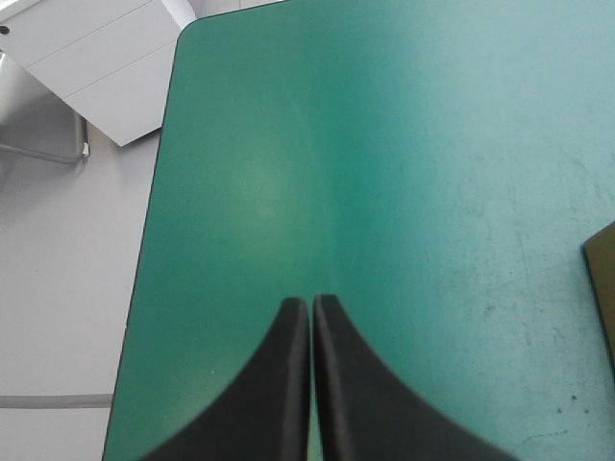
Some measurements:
Prompt: Which is the closer of the two, the spot at pixel (593,240) or the teal-green cover at pixel (384,172)?
Response: The spot at pixel (593,240)

Prompt: Estimate the distance between the camera and the spot at pixel (82,278). Answer in centimetres. Roughly is fine.
Response: Approximately 154 cm

Prompt: Please tell me the depth of the spot at pixel (190,188) as seen from the camera. Answer in centimetres. Roughly is fine.
Response: Approximately 48 cm

Prompt: how far is it the teal-green cover at pixel (384,172) to the spot at pixel (362,363)
Answer in centimetres. Roughly is fine.
Response: Approximately 36 cm

Prompt: Taking depth into account, what's the distance between the spot at pixel (235,253) and the spot at pixel (190,188)? Answer in centimetres. Roughly is fine.
Response: Approximately 9 cm

Prompt: does the spot at pixel (362,363) exceed 6.4 cm in distance from the camera
Response: Yes

Prompt: What distance separates the spot at pixel (235,253) from the camera? Answer in centimetres. Roughly is fine.
Response: Approximately 44 cm

Prompt: Depth reading at the spot at pixel (159,156)? Answer in centimetres. Roughly is fine.
Response: Approximately 51 cm

